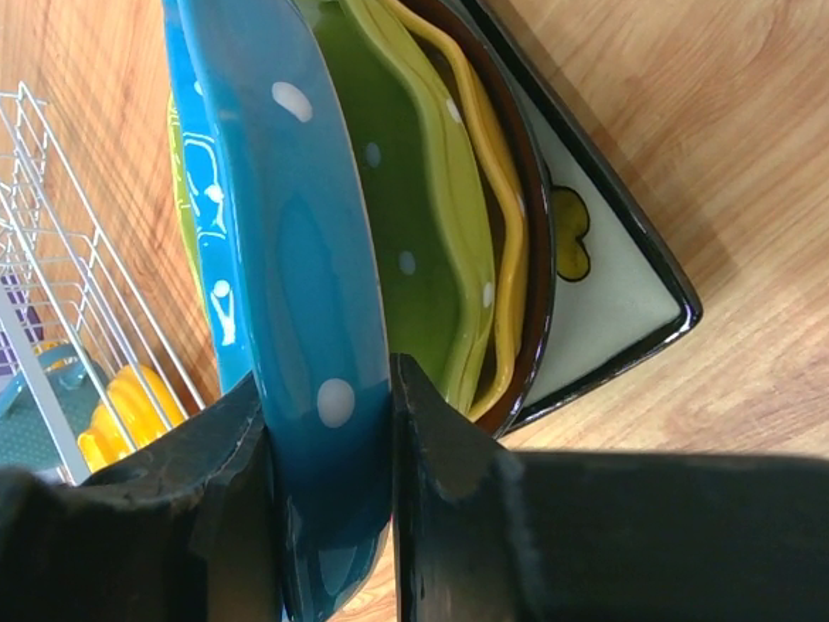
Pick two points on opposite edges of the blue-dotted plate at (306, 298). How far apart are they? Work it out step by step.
Real span ≈ 2.5 cm
Opposite edges: (235, 289), (374, 263)
Apparent span = √((374 − 235)² + (289 − 263)²) = 141 px
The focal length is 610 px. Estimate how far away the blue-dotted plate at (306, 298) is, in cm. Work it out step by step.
Depth = focal length × real span / apparent span = 610 × 2.5 / 141 = 10.8 cm
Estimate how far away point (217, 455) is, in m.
0.081
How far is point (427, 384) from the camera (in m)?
0.116
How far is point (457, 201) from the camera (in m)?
0.153
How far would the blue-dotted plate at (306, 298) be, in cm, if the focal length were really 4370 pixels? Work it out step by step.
Depth = focal length × real span / apparent span = 4370 × 2.5 / 141 = 77.5 cm
